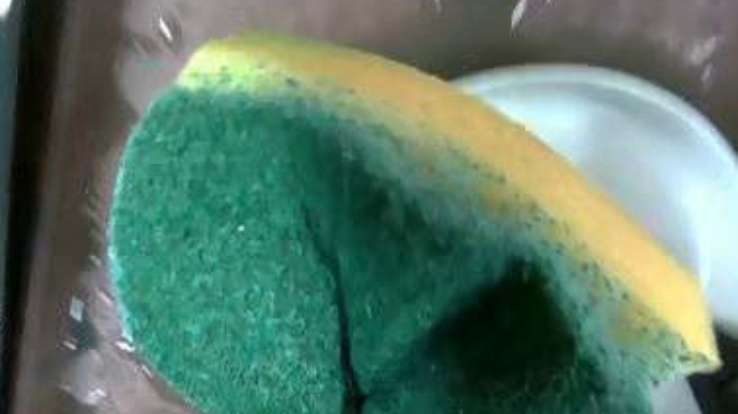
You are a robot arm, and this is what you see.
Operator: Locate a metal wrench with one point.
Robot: There isn't a metal wrench in this view.
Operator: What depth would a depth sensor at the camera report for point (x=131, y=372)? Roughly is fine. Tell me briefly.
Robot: Looks like 0.21 metres.
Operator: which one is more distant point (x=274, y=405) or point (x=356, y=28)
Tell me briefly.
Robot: My answer is point (x=356, y=28).
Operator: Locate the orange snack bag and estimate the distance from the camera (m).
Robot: I can't find the orange snack bag in this picture.
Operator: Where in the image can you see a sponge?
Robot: (x=377, y=289)
